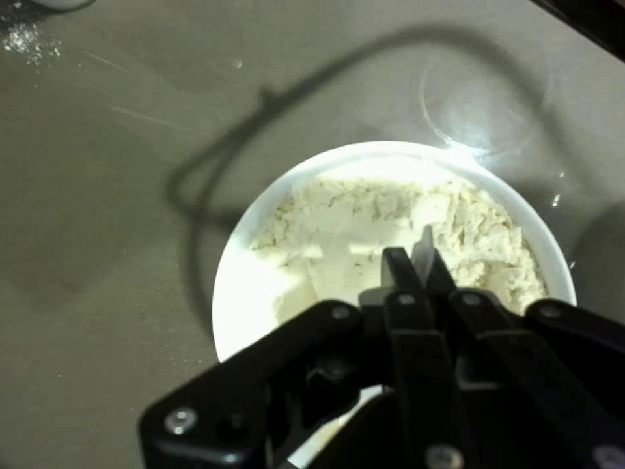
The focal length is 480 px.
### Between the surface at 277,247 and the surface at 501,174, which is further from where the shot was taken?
surface at 501,174

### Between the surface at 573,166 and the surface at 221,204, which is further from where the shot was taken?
surface at 221,204

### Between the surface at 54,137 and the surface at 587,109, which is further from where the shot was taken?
surface at 54,137

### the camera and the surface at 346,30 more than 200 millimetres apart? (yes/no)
Yes

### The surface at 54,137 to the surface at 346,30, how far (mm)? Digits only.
205

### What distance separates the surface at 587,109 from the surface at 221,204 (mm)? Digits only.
218

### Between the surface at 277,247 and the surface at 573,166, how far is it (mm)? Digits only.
170

